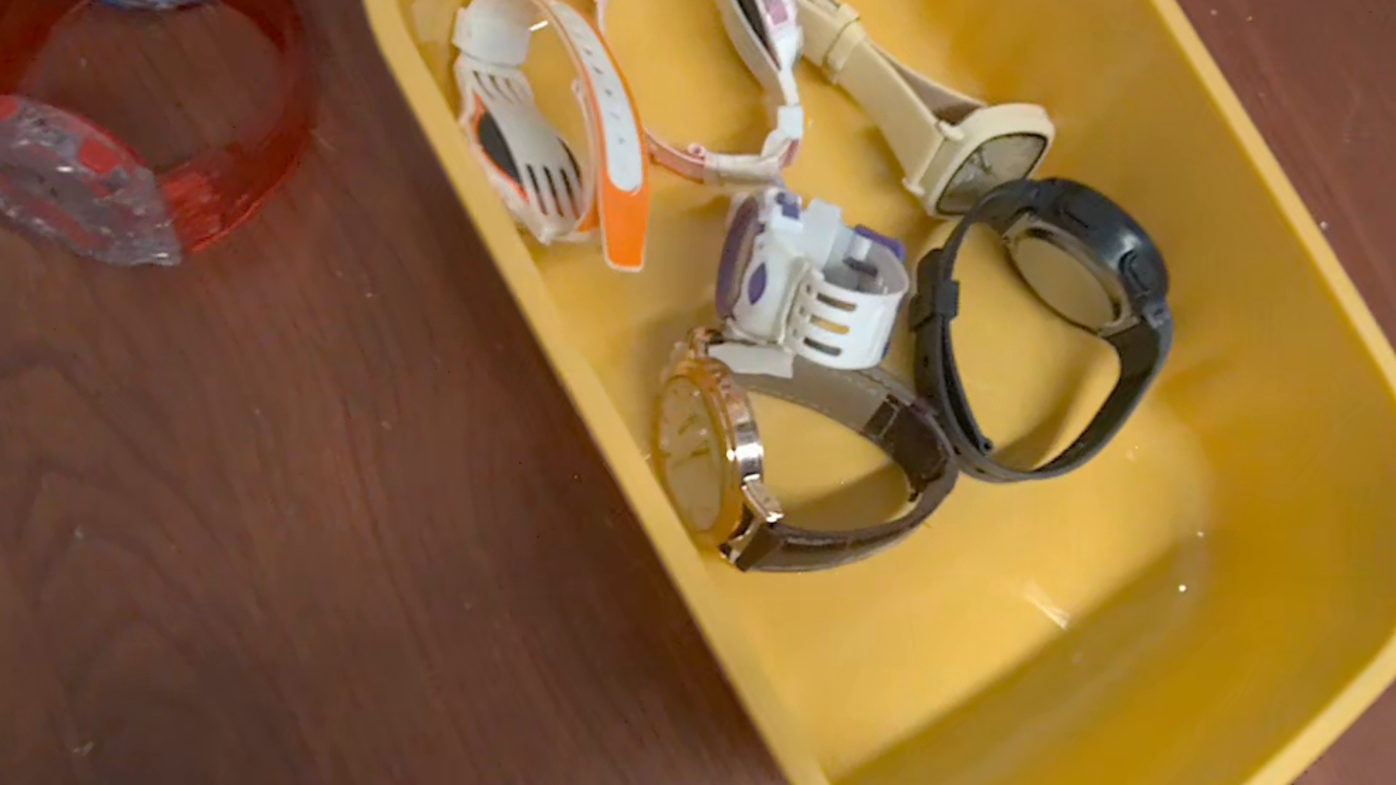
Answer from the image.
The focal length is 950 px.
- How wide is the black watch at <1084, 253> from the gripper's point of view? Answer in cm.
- Measured across, the black watch at <1084, 253> comes to 6.3 cm.
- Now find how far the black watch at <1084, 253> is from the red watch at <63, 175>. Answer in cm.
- The 3D distance between the red watch at <63, 175> and the black watch at <1084, 253> comes to 21.9 cm.
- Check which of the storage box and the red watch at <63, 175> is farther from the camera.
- When the storage box and the red watch at <63, 175> are compared by camera distance, the farther is the storage box.
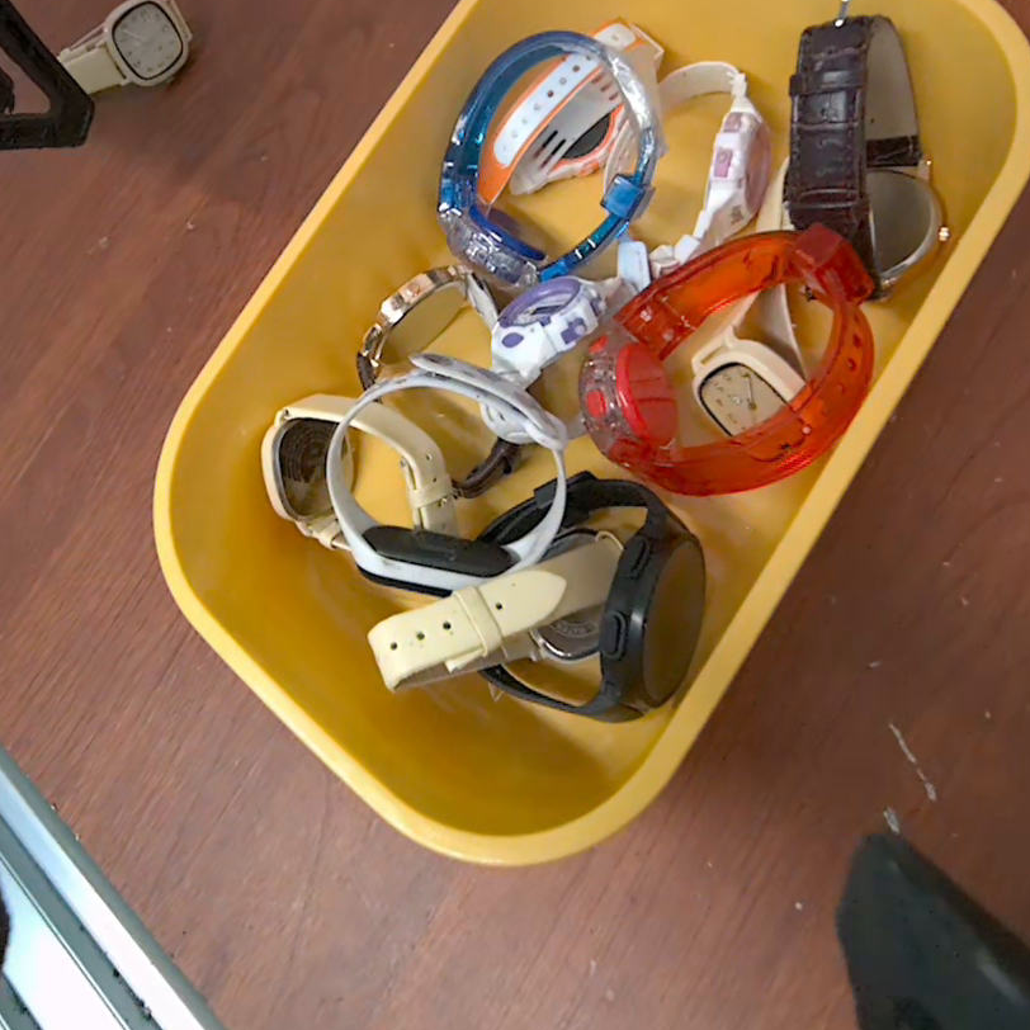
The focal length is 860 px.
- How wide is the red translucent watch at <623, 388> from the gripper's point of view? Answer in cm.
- Measured across, the red translucent watch at <623, 388> comes to 8.1 cm.
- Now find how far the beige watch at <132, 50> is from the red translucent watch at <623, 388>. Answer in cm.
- The 3D distance between the red translucent watch at <623, 388> and the beige watch at <132, 50> comes to 28.5 cm.
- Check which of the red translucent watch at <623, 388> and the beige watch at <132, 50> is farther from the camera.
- When the red translucent watch at <623, 388> and the beige watch at <132, 50> are compared by camera distance, the farther is the beige watch.
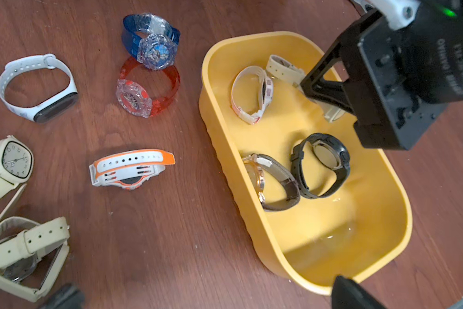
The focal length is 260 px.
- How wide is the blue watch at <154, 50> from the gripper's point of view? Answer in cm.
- Measured across, the blue watch at <154, 50> comes to 6.0 cm.
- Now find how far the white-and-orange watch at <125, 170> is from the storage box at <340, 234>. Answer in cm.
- The 3D distance between the storage box at <340, 234> and the white-and-orange watch at <125, 170> comes to 23.7 cm.
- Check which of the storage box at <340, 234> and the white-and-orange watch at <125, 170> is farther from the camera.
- When the storage box at <340, 234> and the white-and-orange watch at <125, 170> are compared by camera distance, the farther is the storage box.
